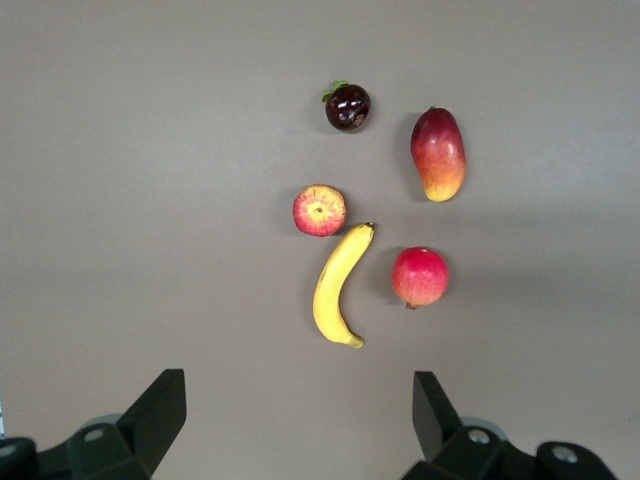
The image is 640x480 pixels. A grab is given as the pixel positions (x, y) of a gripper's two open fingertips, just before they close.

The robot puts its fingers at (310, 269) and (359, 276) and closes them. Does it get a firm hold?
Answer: Yes

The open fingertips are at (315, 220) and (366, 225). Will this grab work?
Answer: No

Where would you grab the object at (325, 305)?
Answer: [[310, 282], [349, 286]]

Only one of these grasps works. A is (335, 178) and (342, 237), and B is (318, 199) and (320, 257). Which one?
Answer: A

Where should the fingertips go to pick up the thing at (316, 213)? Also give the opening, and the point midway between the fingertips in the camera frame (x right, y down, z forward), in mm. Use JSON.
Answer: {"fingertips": [[301, 184], [340, 235]], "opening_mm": 90, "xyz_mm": [-3, -48, 545]}

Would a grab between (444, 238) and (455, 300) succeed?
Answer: No

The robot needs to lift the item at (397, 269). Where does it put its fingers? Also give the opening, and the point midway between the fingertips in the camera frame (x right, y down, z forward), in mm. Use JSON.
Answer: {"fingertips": [[391, 293], [446, 257]], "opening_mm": 90, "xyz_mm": [133, 44, 540]}

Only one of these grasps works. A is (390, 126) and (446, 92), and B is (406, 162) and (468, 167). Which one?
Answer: B

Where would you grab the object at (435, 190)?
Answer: [[406, 165], [468, 144]]

